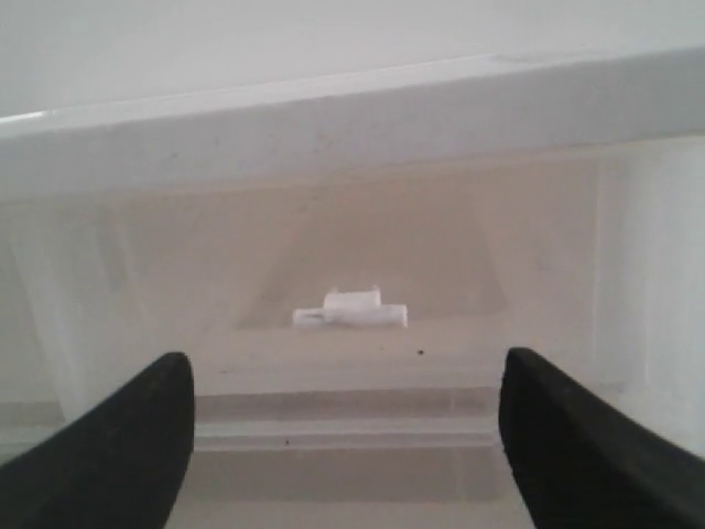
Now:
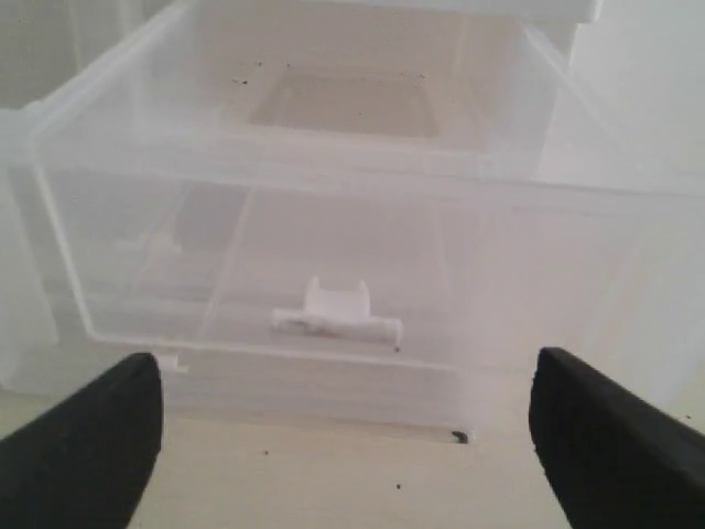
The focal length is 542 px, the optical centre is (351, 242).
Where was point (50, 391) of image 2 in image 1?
out of view
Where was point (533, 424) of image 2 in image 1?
on the gripper
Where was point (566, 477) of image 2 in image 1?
on the gripper
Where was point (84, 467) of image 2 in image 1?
on the gripper
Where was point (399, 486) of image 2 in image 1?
out of view
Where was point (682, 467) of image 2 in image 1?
on the gripper
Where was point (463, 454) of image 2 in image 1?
out of view
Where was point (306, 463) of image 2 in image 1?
out of view
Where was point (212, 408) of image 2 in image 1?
out of view
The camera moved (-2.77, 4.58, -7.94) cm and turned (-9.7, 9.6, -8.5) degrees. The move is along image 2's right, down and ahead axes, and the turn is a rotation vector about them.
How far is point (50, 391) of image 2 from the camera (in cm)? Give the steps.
Match in image 1: out of view, so can't triangulate
Depth by eye: about 30.7 cm
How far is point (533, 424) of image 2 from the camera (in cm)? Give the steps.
Match in image 1: it moves with the camera, so can't triangulate
Depth by eye: about 10.7 cm
